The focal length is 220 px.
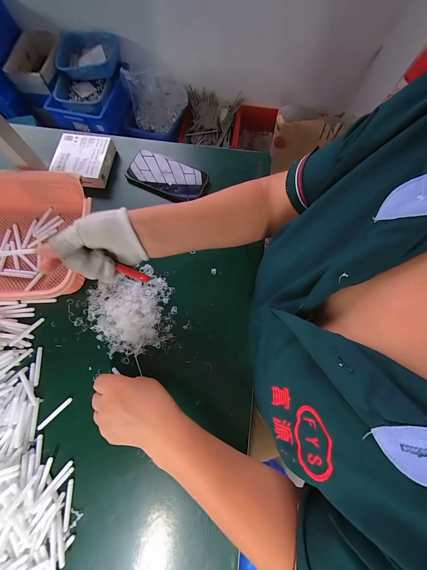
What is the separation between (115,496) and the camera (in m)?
0.312

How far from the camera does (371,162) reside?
175 mm

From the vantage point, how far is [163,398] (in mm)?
278

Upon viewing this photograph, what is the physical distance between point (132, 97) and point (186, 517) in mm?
1445

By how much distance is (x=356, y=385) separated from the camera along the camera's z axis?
0.136m

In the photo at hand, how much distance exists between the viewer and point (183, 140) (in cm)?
120.2

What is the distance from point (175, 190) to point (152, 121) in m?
0.971

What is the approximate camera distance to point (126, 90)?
1.004 m

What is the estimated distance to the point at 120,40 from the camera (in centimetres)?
96.2

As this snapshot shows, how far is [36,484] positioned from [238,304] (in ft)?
1.262

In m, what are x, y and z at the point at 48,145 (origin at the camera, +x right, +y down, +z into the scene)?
(-0.358, -0.302, 0.474)

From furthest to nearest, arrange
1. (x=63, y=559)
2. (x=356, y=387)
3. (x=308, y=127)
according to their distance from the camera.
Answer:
(x=308, y=127) > (x=63, y=559) > (x=356, y=387)

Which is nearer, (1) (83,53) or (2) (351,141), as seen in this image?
(2) (351,141)

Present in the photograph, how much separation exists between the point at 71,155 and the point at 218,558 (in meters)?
0.689

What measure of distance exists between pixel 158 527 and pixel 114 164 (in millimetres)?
609

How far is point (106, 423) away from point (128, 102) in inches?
52.07

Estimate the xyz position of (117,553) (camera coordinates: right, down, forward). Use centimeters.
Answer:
(-13.0, 36.3, 29.5)

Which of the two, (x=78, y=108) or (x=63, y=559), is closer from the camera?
(x=63, y=559)

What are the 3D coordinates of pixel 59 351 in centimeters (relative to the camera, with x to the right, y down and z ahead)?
(-25.6, 11.0, 36.3)

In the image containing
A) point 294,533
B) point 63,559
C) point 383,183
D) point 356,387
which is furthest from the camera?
point 63,559

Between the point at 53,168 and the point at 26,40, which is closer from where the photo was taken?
the point at 53,168

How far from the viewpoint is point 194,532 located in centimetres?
30.0

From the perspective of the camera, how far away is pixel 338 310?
18.0 centimetres
